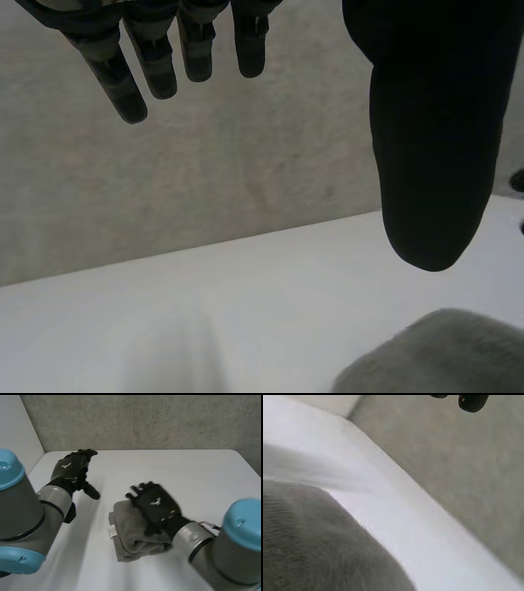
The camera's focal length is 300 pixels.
<question>How far off is the surface at (425, 537) from whoever took this picture in cm?</question>
<answer>About 55.2 centimeters</answer>
<question>What's the depth to the surface at (476, 479) in cm?</question>
<answer>About 75.1 centimeters</answer>
<question>the depth at the surface at (462, 508) in cm?</question>
<answer>About 76.6 centimeters</answer>
<question>What's the distance from my viewpoint to the surface at (516, 422) in cm?</question>
<answer>About 71.3 centimeters</answer>
<question>How far does the surface at (465, 475) lie from the point of view of this shot in cm?</question>
<answer>About 76.6 centimeters</answer>
